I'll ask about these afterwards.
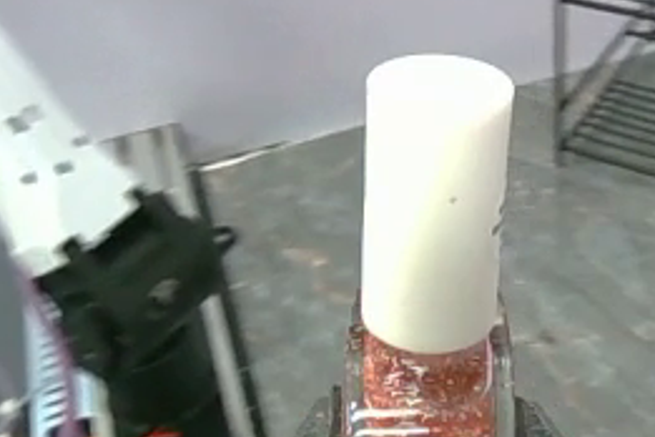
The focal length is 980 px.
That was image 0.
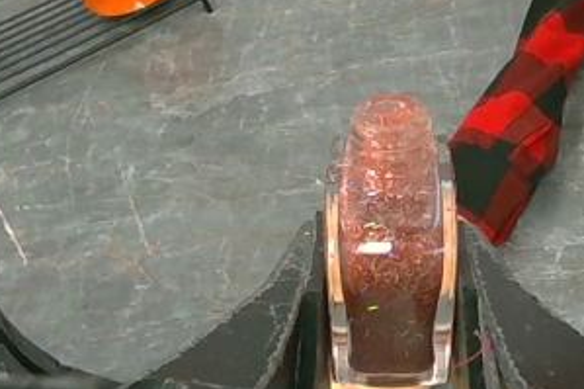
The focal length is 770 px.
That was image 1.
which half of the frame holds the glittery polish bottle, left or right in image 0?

right

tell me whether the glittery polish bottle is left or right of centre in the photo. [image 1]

right

